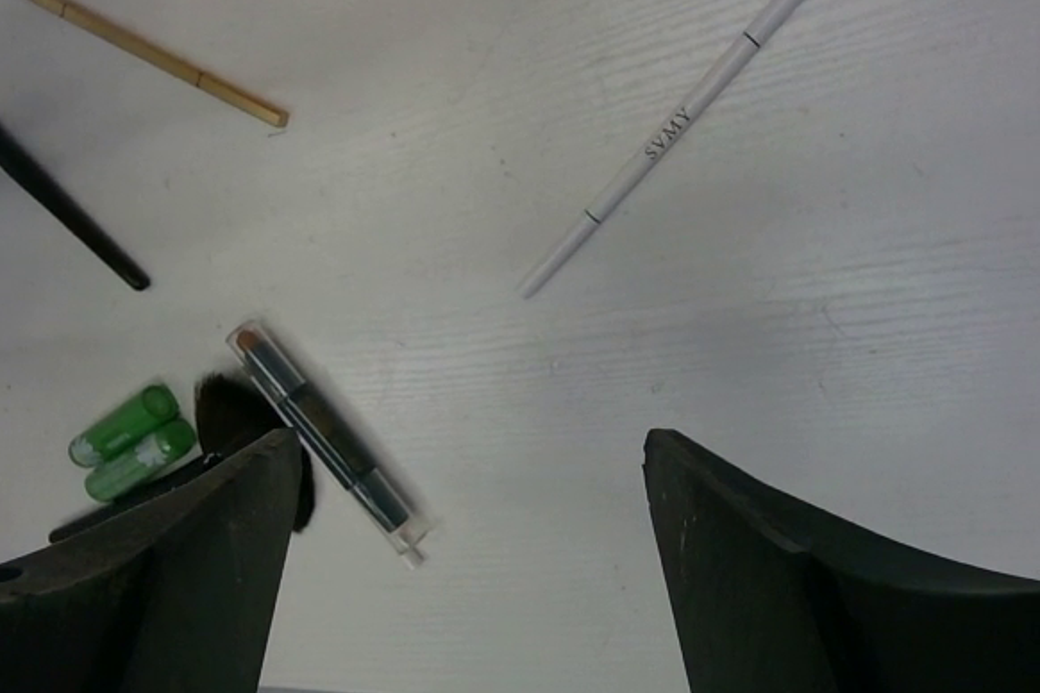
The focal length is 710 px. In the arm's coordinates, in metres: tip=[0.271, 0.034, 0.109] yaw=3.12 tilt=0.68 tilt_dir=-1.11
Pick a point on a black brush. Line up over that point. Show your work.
Black brush: pixel (13, 158)
Going straight down, the gripper lands at: (588, 322)
Offset right in the image: about -0.269 m
Offset up in the image: about 0.063 m
Image right, in the arm's axes = (cos(yaw), sin(yaw)) = (cos(3.12), sin(3.12)) = (-1.000, 0.022)
Image up, in the arm's axes = (-sin(yaw), cos(yaw)) = (-0.022, -1.000)
Move = offset right * image right + offset up * image up = -0.269 * (-1.000, 0.022) + 0.063 * (-0.022, -1.000) = (0.268, -0.069) m
Target = tip + move = (0.271, 0.034) + (0.268, -0.069) = (0.539, -0.035) m
Distance to move = sqrt(0.268^2 + (-0.069)^2) = 0.277 m
Lined up before the move (within 0.02 m)? 0.277 >= 0.02, so no
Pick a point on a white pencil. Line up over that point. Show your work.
White pencil: pixel (681, 113)
Going straight down, the gripper lands at: (588, 322)
Offset right in the image: about 0.029 m
Offset up in the image: about 0.073 m
Image right, in the arm's axes = (cos(yaw), sin(yaw)) = (cos(3.12), sin(3.12)) = (-1.000, 0.022)
Image up, in the arm's axes = (-sin(yaw), cos(yaw)) = (-0.022, -1.000)
Move = offset right * image right + offset up * image up = 0.029 * (-1.000, 0.022) + 0.073 * (-0.022, -1.000) = (-0.031, -0.072) m
Target = tip + move = (0.271, 0.034) + (-0.031, -0.072) = (0.240, -0.038) m
Distance to move = sqrt((-0.031)^2 + (-0.072)^2) = 0.078 m
Lined up before the move (within 0.02 m)? 0.078 >= 0.02, so no
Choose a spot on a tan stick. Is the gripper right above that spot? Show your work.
Tan stick: pixel (138, 47)
Going straight down, the gripper lands at: (588, 322)
Offset right in the image: about -0.188 m
Offset up in the image: about 0.106 m
Image right, in the arm's axes = (cos(yaw), sin(yaw)) = (cos(3.12), sin(3.12)) = (-1.000, 0.022)
Image up, in the arm's axes = (-sin(yaw), cos(yaw)) = (-0.022, -1.000)
Move = offset right * image right + offset up * image up = -0.188 * (-1.000, 0.022) + 0.106 * (-0.022, -1.000) = (0.186, -0.110) m
Target = tip + move = (0.271, 0.034) + (0.186, -0.110) = (0.457, -0.076) m
Distance to move = sqrt(0.186^2 + (-0.110)^2) = 0.216 m
Lined up (within 0.02 m)? 0.216 >= 0.02, so no
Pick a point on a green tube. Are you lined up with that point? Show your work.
Green tube: pixel (129, 438)
Going straight down, the gripper lands at: (588, 322)
Offset right in the image: about -0.218 m
Offset up in the image: about -0.069 m
Image right, in the arm's axes = (cos(yaw), sin(yaw)) = (cos(3.12), sin(3.12)) = (-1.000, 0.022)
Image up, in the arm's axes = (-sin(yaw), cos(yaw)) = (-0.022, -1.000)
Move = offset right * image right + offset up * image up = -0.218 * (-1.000, 0.022) + (-0.069) * (-0.022, -1.000) = (0.220, 0.064) m
Target = tip + move = (0.271, 0.034) + (0.220, 0.064) = (0.491, 0.098) m
Distance to move = sqrt(0.220^2 + 0.064^2) = 0.229 m
Lined up (within 0.02 m)? 0.229 >= 0.02, so no
